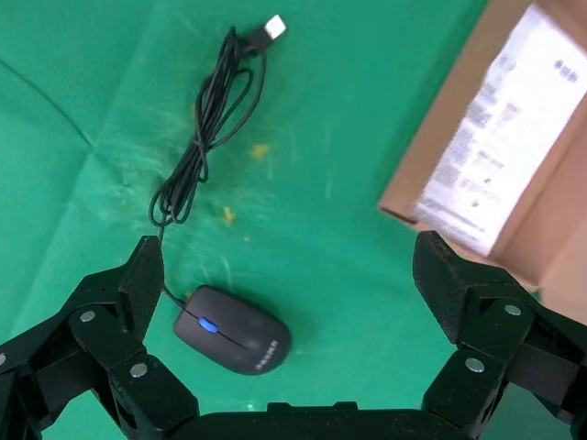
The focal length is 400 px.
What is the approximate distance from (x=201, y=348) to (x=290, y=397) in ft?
0.41

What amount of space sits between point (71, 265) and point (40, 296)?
3.4 centimetres

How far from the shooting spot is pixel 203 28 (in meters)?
0.28

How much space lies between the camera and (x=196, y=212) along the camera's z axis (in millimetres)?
314

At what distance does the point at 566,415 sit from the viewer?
9.9 centimetres

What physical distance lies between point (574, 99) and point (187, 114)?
1.227 ft

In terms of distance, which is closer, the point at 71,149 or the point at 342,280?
the point at 71,149

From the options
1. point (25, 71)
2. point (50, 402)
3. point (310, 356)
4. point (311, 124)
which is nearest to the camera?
point (50, 402)

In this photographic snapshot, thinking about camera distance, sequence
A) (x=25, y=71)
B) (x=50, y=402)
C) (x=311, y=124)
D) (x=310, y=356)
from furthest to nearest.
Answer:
1. (x=310, y=356)
2. (x=311, y=124)
3. (x=25, y=71)
4. (x=50, y=402)

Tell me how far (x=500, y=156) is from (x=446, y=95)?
9.8 centimetres

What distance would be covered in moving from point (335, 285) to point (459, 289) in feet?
0.88

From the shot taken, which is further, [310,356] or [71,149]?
[310,356]

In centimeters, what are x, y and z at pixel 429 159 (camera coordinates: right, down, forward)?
(11.0, -4.9, 33.5)

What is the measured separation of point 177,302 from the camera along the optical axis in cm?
32.8

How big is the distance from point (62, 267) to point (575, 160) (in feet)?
1.57

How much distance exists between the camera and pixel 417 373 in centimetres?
45.9

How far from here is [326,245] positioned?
366 mm

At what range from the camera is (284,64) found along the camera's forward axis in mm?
305

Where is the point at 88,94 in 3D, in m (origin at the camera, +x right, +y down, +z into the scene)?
(-0.139, -0.085, 0.261)

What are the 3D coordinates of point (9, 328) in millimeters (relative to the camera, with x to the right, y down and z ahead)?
(-218, 83, 287)

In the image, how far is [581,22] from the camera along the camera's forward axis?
38.7cm

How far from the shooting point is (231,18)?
0.925ft

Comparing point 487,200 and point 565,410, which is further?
point 487,200
